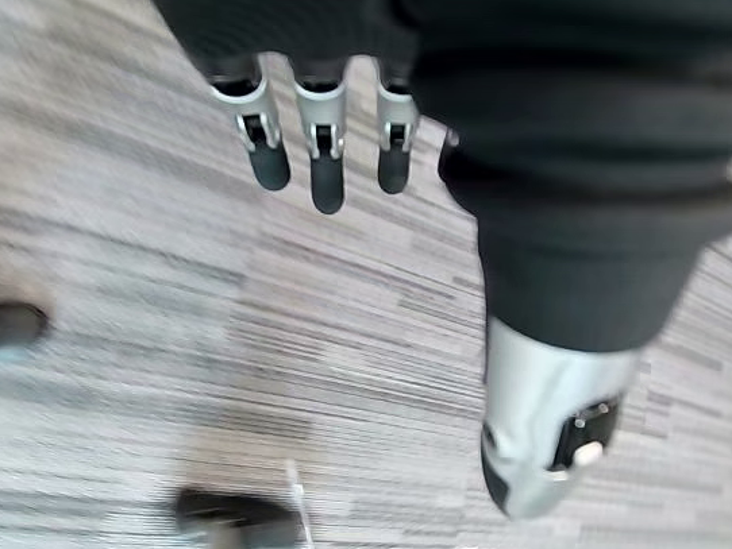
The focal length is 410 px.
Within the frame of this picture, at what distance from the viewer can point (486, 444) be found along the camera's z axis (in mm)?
82

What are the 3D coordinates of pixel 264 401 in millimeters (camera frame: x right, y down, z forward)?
(-140, 175, 569)

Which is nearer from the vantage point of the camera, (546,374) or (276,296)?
(546,374)

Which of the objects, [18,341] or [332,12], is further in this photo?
[18,341]

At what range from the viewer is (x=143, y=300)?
524 millimetres

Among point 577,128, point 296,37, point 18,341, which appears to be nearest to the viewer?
point 577,128

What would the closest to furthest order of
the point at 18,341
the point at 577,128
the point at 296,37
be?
the point at 577,128
the point at 296,37
the point at 18,341

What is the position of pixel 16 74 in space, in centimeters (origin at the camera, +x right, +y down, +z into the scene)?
(-39.2, -22.4, 46.7)

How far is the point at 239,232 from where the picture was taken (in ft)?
1.845

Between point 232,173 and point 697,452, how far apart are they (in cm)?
118.2

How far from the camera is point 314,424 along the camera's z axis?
0.594m

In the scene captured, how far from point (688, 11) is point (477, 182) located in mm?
28

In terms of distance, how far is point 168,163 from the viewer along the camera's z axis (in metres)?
0.530

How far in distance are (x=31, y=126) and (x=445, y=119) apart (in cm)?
58.8

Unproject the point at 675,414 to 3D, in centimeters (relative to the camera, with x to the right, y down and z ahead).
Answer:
(71.2, 32.2, 93.6)

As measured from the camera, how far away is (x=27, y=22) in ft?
1.544

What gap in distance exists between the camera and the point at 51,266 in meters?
0.490

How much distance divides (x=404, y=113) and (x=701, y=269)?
1215 mm

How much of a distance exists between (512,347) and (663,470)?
1133mm

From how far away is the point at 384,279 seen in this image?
64.2cm

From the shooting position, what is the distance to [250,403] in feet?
1.847

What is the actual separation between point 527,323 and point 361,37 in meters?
0.052
